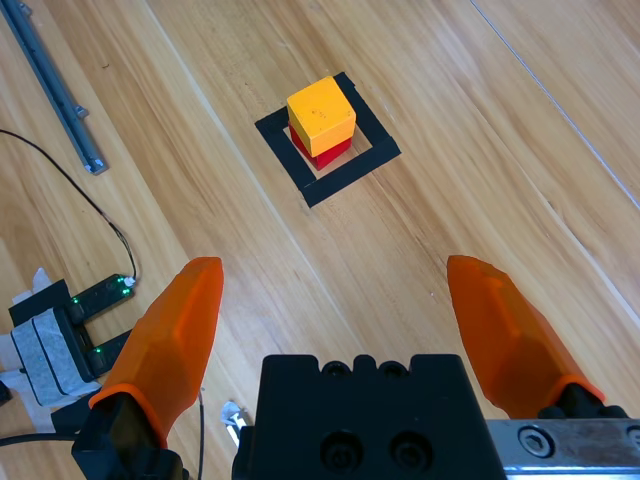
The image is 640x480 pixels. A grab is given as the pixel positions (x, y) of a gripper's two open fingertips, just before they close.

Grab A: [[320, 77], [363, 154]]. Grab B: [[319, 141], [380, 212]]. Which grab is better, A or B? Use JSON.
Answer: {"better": "A", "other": "finger_hits_object"}

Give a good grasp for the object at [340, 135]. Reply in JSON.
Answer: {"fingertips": [[276, 143], [359, 100]]}

